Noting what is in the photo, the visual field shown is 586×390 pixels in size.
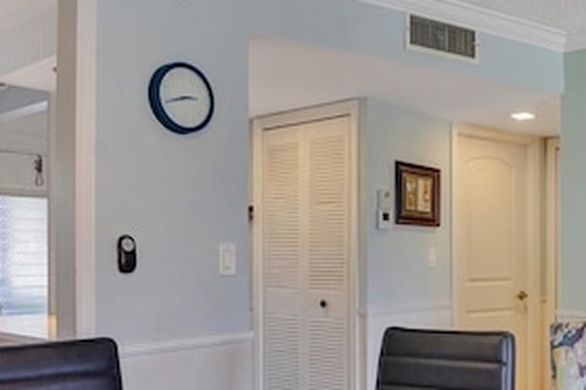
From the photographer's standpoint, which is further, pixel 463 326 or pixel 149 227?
pixel 463 326

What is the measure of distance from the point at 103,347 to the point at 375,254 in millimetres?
2122

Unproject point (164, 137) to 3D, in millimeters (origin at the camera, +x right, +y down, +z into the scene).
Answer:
(-444, -197, 2549)

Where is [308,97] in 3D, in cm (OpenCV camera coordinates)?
(11, -53, 386)

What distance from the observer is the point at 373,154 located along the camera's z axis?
377cm

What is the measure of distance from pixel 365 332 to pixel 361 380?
0.27m

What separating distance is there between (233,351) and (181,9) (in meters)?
1.29

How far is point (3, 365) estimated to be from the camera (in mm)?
1664

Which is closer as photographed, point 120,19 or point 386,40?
point 120,19

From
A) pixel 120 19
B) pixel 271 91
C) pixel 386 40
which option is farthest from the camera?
pixel 271 91

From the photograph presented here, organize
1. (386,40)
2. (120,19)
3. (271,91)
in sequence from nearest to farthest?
(120,19)
(386,40)
(271,91)

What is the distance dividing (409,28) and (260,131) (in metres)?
1.59

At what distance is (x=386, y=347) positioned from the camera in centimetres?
200

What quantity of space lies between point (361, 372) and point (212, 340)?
4.26ft

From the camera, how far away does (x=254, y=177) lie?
15.0ft

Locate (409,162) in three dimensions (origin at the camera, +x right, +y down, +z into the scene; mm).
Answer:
(698, -189, 3970)

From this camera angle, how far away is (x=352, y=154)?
382 cm

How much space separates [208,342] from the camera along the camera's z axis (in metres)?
2.60

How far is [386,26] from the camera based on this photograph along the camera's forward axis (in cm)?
311

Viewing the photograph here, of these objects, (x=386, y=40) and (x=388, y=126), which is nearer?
(x=386, y=40)

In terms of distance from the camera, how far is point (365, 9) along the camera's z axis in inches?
121

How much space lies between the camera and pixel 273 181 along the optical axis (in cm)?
441

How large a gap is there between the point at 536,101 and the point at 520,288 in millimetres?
1430
